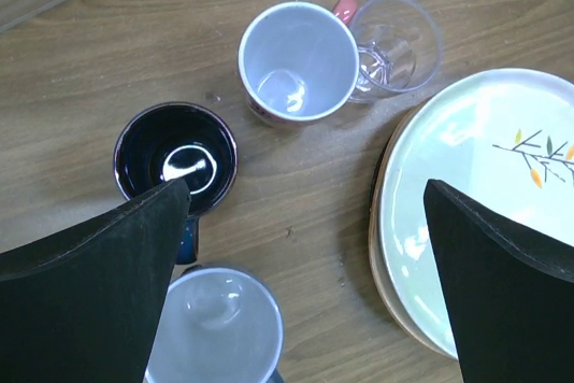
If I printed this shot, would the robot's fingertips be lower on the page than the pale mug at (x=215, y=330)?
no
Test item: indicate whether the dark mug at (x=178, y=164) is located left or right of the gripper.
left
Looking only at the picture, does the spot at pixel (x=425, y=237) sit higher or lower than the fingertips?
lower
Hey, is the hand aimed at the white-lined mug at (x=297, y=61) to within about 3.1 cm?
no
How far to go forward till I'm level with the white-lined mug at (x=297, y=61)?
around 15.1 cm
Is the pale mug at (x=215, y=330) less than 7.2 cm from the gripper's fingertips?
no
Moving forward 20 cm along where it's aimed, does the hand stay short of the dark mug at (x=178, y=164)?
no
